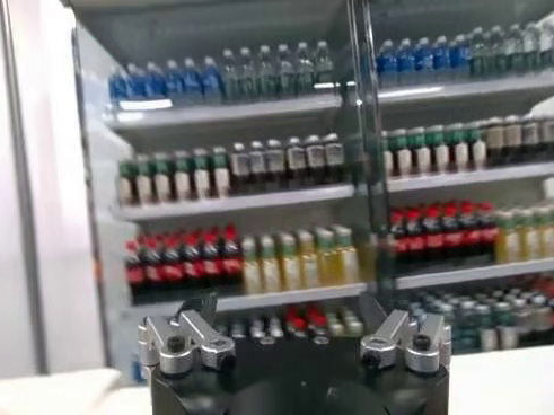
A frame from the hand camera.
Q1. How far away from the viewer does pixel <141, 146> sit?
(A) 7.13m (B) 1.66m (C) 3.44m
A1. (B)

Q2. Estimate how far from the lens pixel <370, 234> is.
(A) 2.88m (B) 1.92m (C) 1.28m
A2. (C)

Q3. Tell me which of pixel <138, 74> and pixel <511, 355> sits nearer to the lens.
(A) pixel <138, 74> (B) pixel <511, 355>
A3. (B)

Q4. How far does pixel <380, 150> lie from the point of view of this shot?
(A) 2.24m (B) 1.26m (C) 0.71m
A4. (B)

Q5. From this vantage point, how far off is pixel <128, 359>?
(A) 0.72m (B) 2.40m (C) 0.39m (D) 1.31m
A5. (D)

Q6. I want to know how far pixel <192, 114> is from the camera.
(A) 1.39m (B) 0.42m (C) 0.63m (D) 0.93m
A6. (A)

Q7. Using depth, how far is pixel <141, 146> from pixel <192, 114>?
(A) 0.59m (B) 0.41m (C) 0.28m (D) 0.85m
A7. (B)

